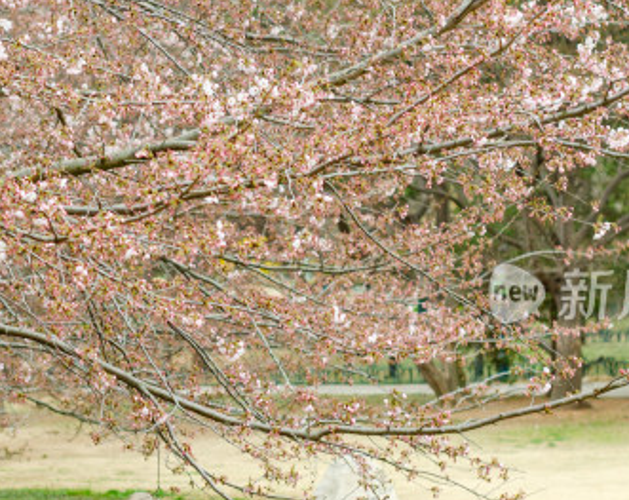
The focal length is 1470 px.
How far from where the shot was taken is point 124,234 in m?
5.28

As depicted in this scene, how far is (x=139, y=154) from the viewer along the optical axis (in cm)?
591

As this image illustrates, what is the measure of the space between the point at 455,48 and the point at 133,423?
266cm

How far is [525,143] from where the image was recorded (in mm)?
7049

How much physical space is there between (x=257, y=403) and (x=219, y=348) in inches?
88.0

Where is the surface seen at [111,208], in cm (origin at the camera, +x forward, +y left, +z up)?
(586, 81, 17)

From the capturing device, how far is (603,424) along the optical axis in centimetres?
3194

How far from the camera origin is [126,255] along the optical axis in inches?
212

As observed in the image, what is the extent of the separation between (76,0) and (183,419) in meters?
2.68

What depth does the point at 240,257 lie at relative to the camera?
5.85m

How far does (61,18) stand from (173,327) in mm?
2168

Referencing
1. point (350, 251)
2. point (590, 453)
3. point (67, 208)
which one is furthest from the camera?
point (590, 453)

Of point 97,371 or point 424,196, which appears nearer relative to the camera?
point 97,371

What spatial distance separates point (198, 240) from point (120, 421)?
10.3 feet

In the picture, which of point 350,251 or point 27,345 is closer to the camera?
point 27,345

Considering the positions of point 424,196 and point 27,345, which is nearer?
point 27,345

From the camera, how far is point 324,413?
24.2ft

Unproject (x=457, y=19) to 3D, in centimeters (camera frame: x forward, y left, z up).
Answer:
(638, -60, 97)

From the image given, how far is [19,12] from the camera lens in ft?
36.0

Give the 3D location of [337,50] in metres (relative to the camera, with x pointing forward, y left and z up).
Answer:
(8.38, -0.12, 1.12)

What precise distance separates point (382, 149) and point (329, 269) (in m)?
2.04

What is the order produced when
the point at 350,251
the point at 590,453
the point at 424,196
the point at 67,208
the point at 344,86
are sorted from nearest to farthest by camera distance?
the point at 67,208 → the point at 344,86 → the point at 350,251 → the point at 590,453 → the point at 424,196

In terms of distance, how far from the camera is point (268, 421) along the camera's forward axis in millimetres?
5800
